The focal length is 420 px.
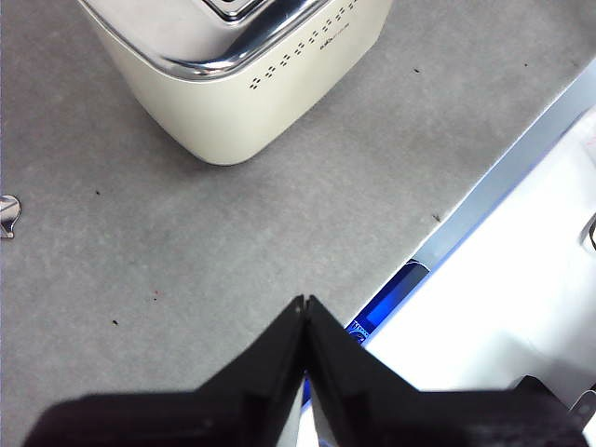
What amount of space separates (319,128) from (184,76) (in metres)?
0.201

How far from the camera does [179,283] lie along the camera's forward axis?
0.392m

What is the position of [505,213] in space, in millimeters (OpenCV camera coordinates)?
(210, -11, 445)

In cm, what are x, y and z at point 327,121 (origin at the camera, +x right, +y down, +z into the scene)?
(2.3, -10.6, 43.8)

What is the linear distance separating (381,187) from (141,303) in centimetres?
25.5

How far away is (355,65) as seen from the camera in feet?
1.488

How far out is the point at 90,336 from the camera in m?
0.375

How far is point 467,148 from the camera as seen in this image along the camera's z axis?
1.465 ft

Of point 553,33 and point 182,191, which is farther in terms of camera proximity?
point 553,33

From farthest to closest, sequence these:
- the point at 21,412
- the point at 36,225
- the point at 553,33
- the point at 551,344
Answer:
the point at 553,33
the point at 551,344
the point at 36,225
the point at 21,412

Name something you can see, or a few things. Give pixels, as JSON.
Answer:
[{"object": "blue strip", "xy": [392, 293]}]

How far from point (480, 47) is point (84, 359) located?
51.0 centimetres

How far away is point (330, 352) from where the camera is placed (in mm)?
93

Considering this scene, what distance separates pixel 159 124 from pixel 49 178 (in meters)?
0.115

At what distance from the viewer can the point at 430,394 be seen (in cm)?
5.7

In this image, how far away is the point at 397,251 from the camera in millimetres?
417

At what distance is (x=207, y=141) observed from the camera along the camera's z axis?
0.351m

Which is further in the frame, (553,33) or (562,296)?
(553,33)
